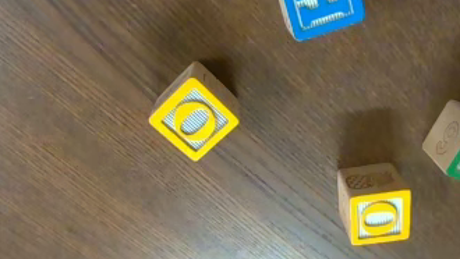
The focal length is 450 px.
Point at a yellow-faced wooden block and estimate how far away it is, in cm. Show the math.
Pixel: (372, 188)
Endpoints: (372, 164), (378, 242)
Size in the image = √((378 - 372)² + (242 - 164)²) = 78 px
Actual size ≈ 4.1 cm
Depth = focal length · actual size / size in the image = 450 · 4.1 / 78 = 23.7 cm
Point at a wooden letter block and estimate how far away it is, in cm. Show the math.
Pixel: (195, 106)
Endpoints: (169, 87), (221, 139)
Size in the image = √((221 - 169)² + (139 - 87)²) = 74 px
Actual size ≈ 3.4 cm
Depth = focal length · actual size / size in the image = 450 · 3.4 / 74 = 20.7 cm
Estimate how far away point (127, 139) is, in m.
0.24
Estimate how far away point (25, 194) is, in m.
0.26
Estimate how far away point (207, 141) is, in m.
0.21
